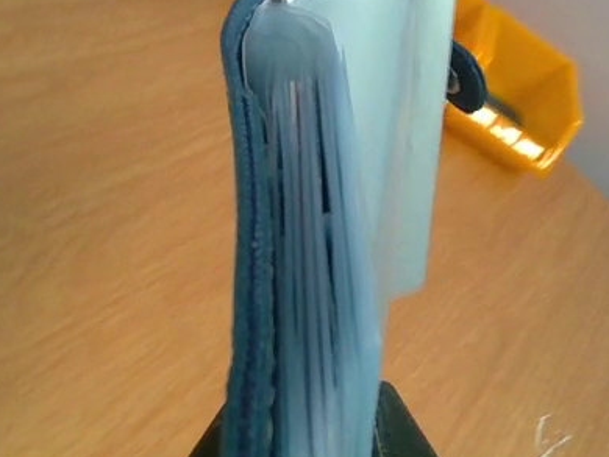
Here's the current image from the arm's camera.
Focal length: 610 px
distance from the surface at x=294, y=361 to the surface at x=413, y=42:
68 mm
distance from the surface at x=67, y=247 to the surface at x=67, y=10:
217 mm
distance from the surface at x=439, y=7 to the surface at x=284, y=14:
44 mm
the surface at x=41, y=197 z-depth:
351 mm
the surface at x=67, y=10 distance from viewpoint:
457 mm
